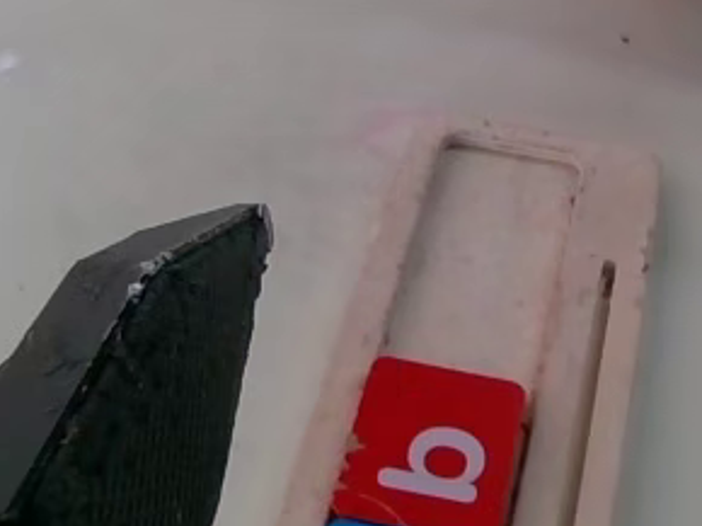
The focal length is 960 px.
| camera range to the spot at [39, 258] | 22.0 centimetres |
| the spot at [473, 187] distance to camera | 21.5 centimetres |
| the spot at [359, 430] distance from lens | 18.3 centimetres |
